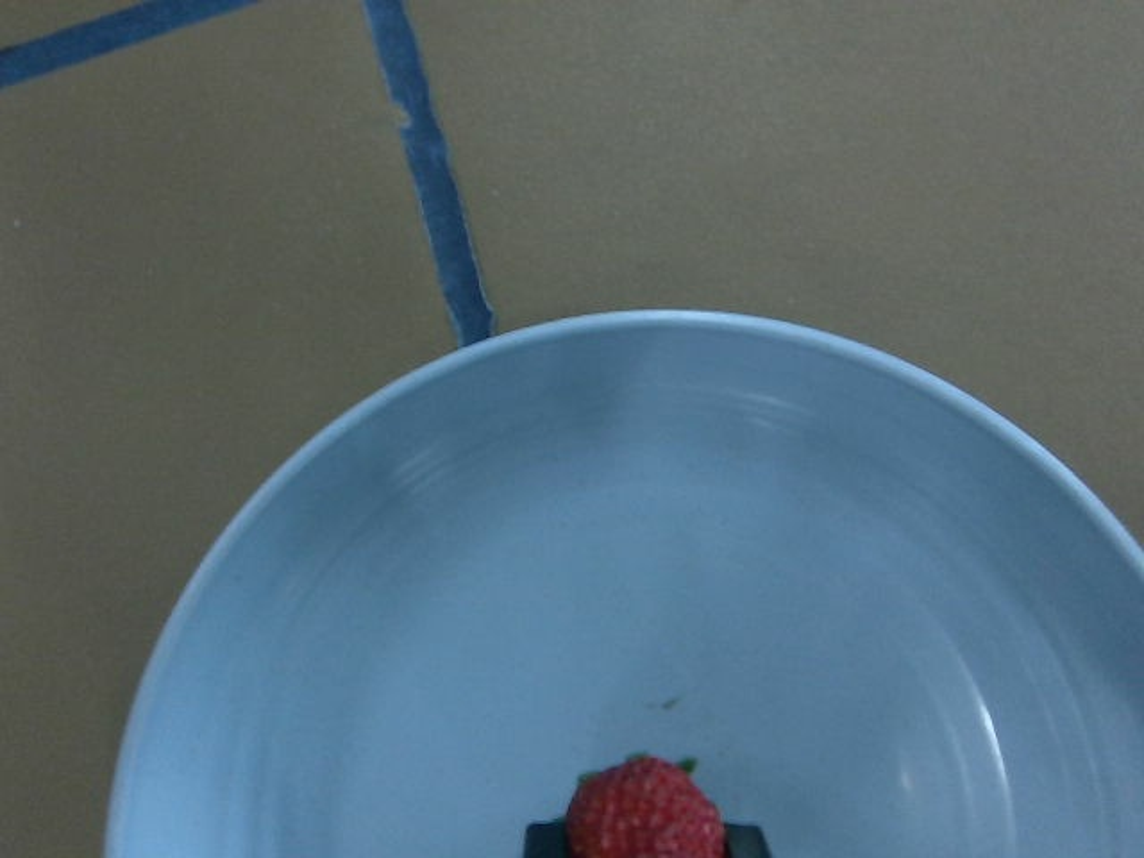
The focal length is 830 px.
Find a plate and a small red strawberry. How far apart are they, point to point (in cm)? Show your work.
Plate: pixel (737, 544), depth ≈ 17.0 cm
Small red strawberry: pixel (640, 808), depth ≈ 12.9 cm
Difference across the image ≈ 4.3 cm
Depth difference = 17.0 - 12.9 = 4.1 cm
Distance = √(difference across the image² + depth difference²) = √(4.3² + 4.1²) = 5.9 cm
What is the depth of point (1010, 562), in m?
0.158
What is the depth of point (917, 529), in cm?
16.4
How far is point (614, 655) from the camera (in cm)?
16.9
